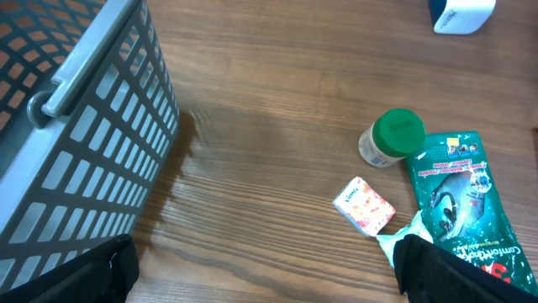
The range from the camera to the bottle at <392, 138> is 36.7 centimetres.
Measured across, the bottle at <392, 138> comes to 6.3 centimetres.
The longest measurement of the bottle at <392, 138> is around 9.8 centimetres.
